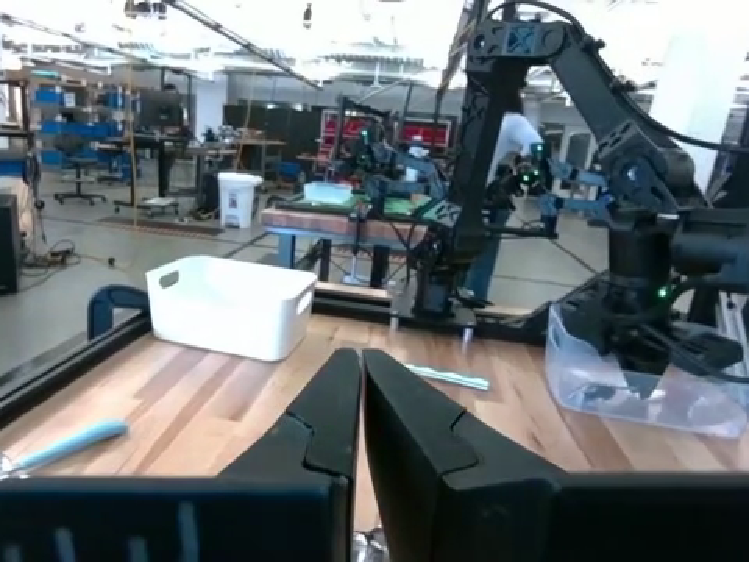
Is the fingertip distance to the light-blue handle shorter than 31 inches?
Yes

